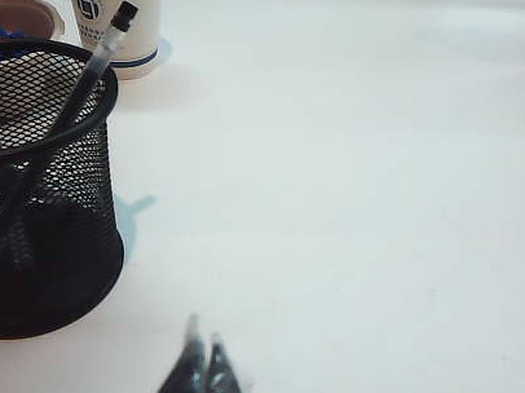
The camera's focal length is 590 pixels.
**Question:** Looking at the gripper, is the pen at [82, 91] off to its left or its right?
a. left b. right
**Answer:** a

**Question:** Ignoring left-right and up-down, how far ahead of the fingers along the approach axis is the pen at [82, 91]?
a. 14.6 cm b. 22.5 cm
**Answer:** a

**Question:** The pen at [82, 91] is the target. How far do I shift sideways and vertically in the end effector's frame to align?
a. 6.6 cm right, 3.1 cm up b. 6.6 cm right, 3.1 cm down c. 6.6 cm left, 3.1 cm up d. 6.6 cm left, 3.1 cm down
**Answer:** d

